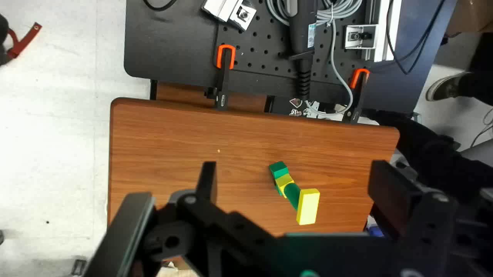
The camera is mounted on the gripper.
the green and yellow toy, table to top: 14.6 cm
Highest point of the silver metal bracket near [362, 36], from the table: 4.5 cm
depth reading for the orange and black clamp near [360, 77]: 55.1 cm
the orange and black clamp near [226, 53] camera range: 46.4 cm
